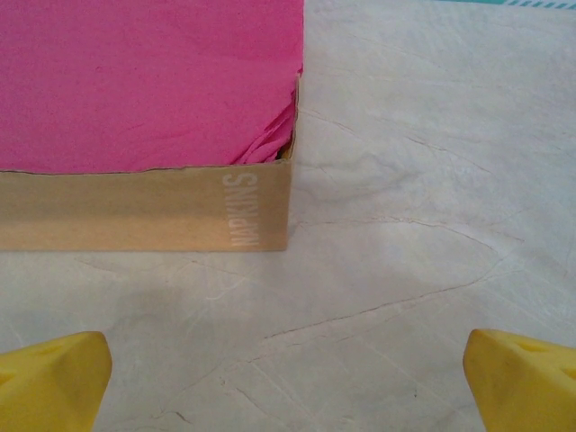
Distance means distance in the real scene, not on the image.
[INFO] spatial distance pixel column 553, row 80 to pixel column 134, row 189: 30.4 cm
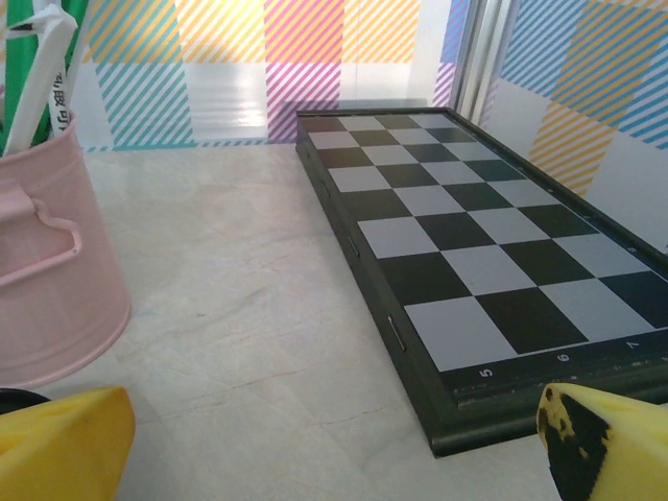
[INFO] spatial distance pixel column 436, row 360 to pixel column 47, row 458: 14.7 cm
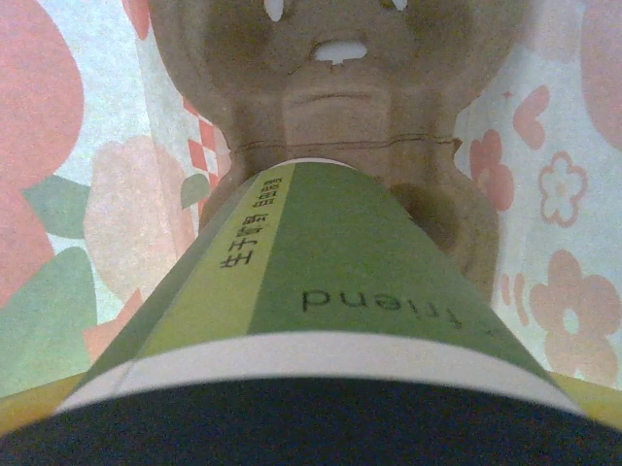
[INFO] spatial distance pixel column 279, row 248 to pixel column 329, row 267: 1.2 cm
